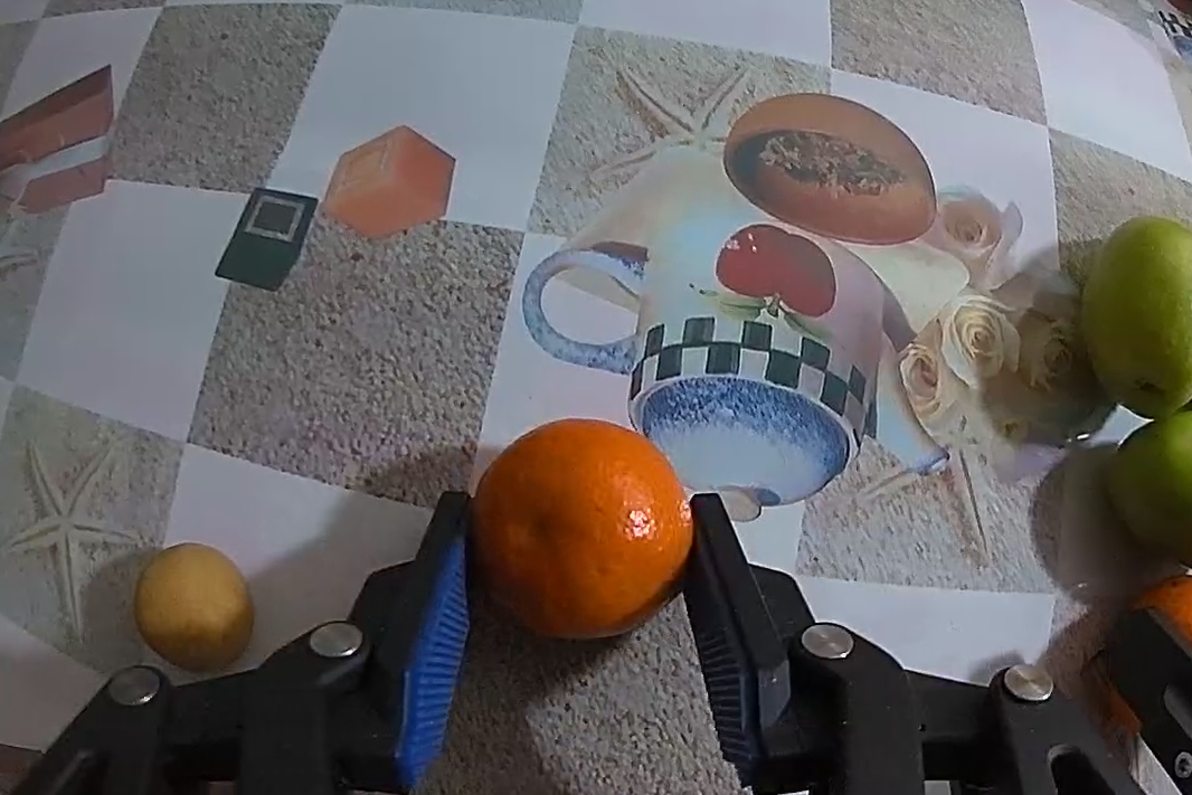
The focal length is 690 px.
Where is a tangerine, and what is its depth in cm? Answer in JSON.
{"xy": [582, 513], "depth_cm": 9.9}
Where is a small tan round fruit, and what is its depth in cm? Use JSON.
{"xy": [190, 605], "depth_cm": 10.7}
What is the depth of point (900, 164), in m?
0.15
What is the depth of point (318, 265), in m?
0.15
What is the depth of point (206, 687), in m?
0.07
